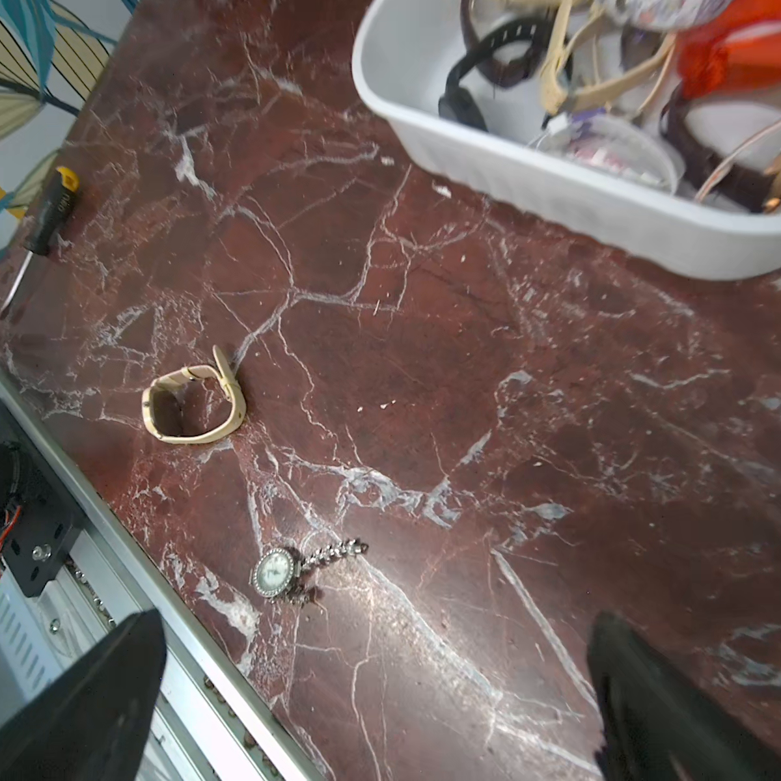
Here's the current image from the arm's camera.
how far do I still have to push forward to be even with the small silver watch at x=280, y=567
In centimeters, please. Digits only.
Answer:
12.0
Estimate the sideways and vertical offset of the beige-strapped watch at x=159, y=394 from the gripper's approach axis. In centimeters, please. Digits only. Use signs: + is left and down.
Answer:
(+15.0, +5.8)
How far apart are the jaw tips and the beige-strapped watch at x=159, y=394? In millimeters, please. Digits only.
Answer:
267
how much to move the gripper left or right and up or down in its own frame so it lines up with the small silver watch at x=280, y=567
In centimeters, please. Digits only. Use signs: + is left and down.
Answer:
(+5.1, +11.4)
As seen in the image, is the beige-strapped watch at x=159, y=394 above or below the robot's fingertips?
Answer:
above
